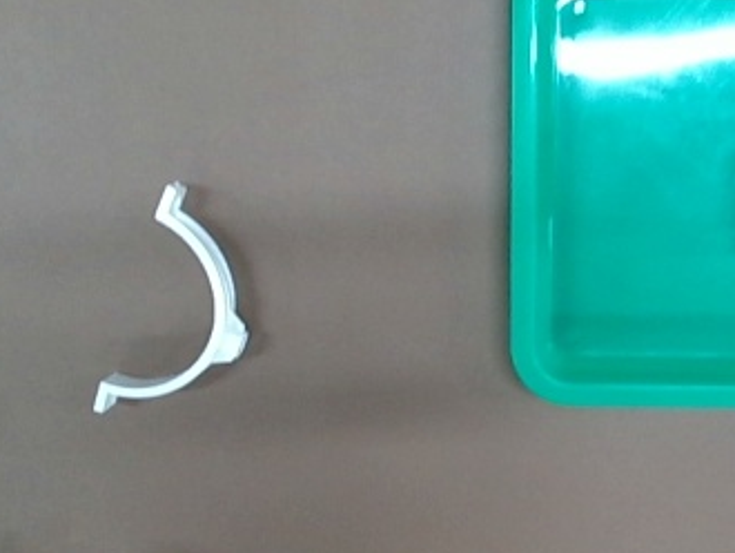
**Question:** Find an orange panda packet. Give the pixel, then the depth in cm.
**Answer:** I don't see any orange panda packet in this image.

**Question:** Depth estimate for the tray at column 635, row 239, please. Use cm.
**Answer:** Looks like 50.4 centimeters.

